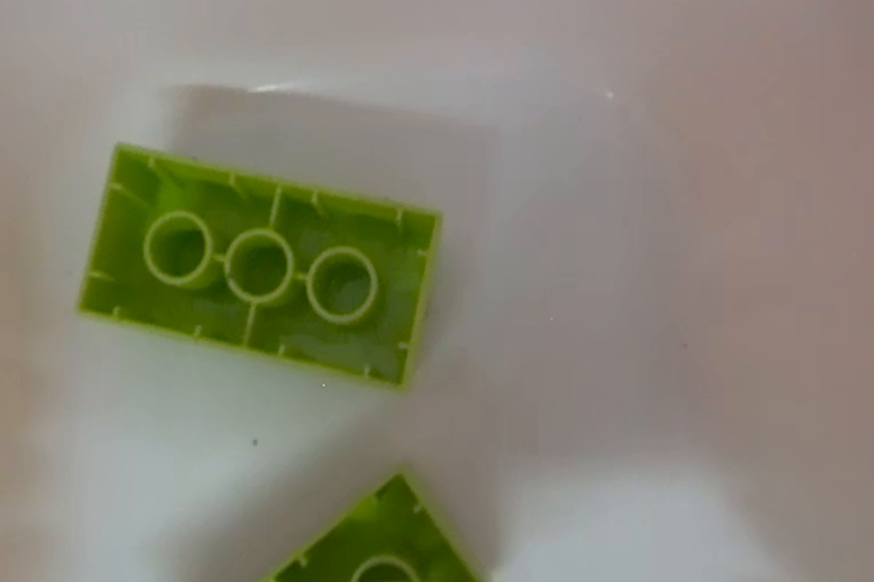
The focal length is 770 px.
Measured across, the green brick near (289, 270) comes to 3 centimetres.
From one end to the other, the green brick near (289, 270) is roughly 6 centimetres.
